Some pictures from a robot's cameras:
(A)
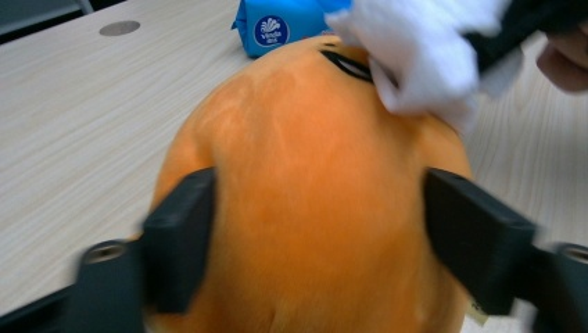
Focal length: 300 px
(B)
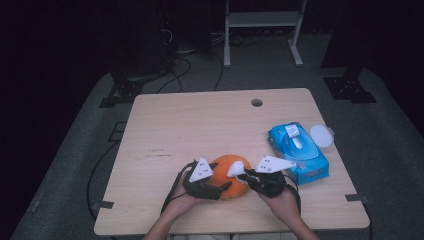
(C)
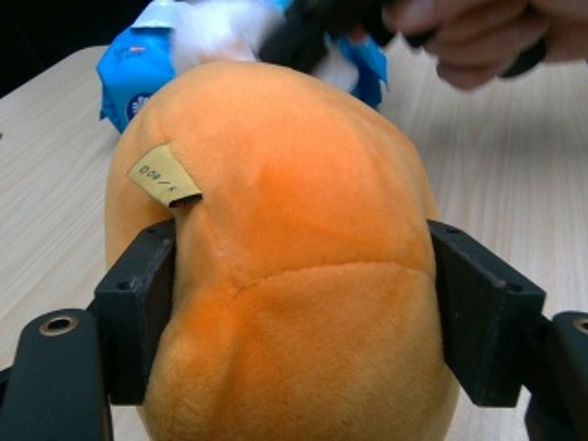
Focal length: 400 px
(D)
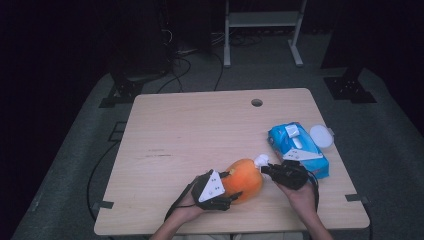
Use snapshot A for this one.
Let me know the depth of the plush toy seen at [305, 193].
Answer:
Approximately 8.0 cm.
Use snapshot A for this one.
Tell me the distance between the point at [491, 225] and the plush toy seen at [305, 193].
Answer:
Just about 4.3 cm.
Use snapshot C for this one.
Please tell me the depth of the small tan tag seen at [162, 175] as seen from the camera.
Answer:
Estimated at 7.7 cm.
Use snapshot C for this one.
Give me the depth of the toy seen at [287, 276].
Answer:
It's roughly 6.7 cm from the lens.
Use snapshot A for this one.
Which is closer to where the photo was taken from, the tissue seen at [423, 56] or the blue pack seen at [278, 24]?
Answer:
That's the tissue.
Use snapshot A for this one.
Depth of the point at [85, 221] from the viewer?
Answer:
Somewhere near 18.1 cm.
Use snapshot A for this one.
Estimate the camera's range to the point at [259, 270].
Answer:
Approximately 7.9 cm.
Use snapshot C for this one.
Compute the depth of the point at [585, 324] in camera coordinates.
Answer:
Maybe 6.8 cm.
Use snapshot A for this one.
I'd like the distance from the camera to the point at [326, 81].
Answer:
The depth is 9.0 cm.
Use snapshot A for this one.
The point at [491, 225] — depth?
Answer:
Somewhere near 6.6 cm.
